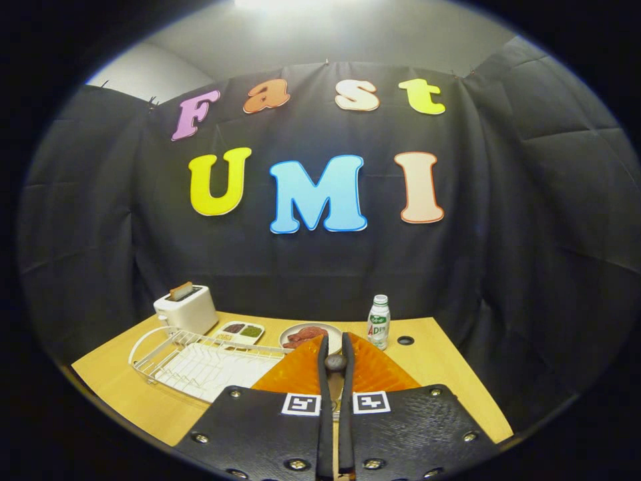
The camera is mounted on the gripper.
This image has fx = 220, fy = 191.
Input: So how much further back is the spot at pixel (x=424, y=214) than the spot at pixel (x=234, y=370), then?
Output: 28.1 centimetres
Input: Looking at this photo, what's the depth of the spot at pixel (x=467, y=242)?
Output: 70.9 centimetres
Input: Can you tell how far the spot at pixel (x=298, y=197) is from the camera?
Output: 77.2 centimetres
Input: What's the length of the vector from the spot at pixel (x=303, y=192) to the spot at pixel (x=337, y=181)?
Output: 12.9 centimetres
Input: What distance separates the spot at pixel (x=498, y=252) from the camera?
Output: 62.4 centimetres
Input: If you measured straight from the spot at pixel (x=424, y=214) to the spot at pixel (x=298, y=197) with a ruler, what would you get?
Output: 46.0 centimetres
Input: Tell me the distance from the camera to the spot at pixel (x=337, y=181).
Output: 75.0 centimetres
